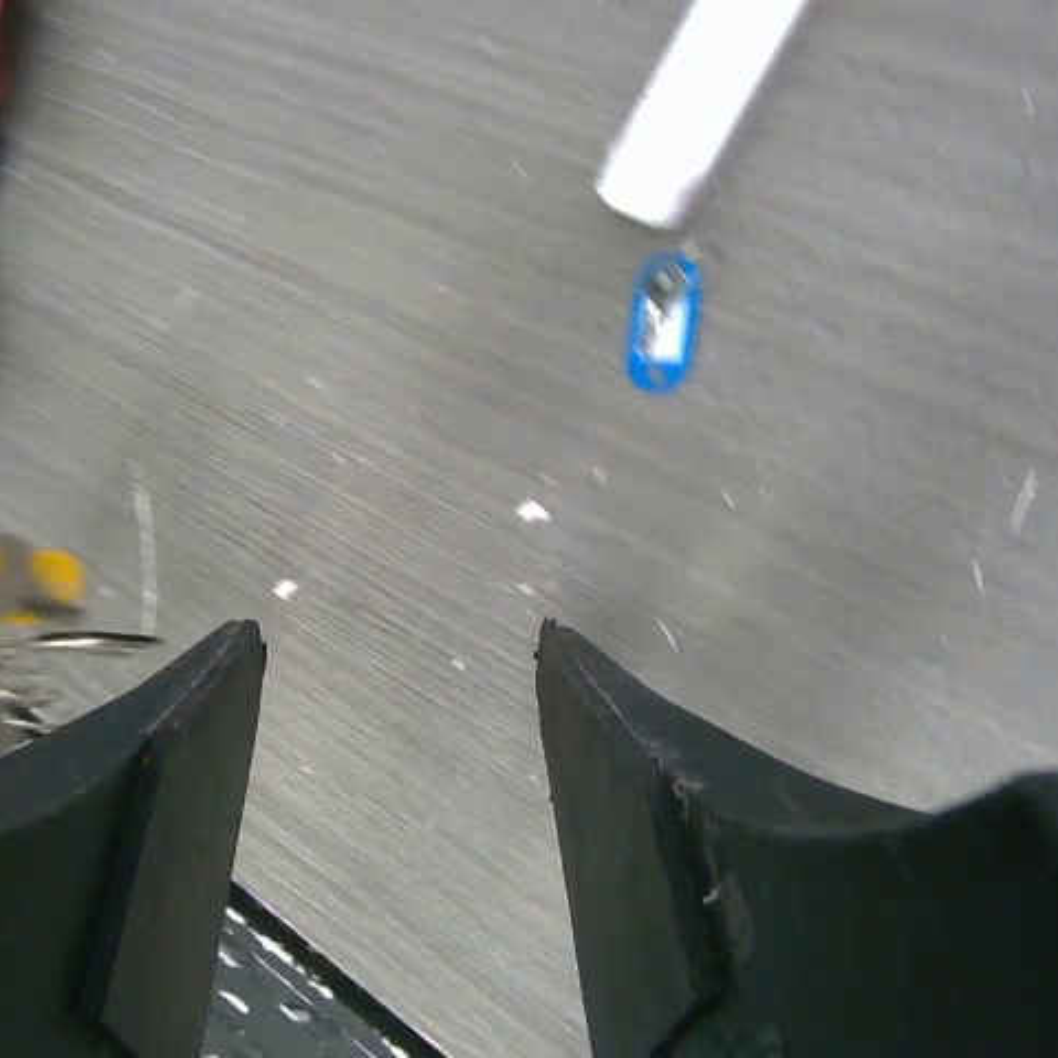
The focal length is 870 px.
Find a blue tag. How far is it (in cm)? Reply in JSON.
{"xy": [664, 331], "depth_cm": 30.4}
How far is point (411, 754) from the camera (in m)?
0.328
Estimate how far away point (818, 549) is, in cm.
28.2
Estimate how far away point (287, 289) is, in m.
0.363
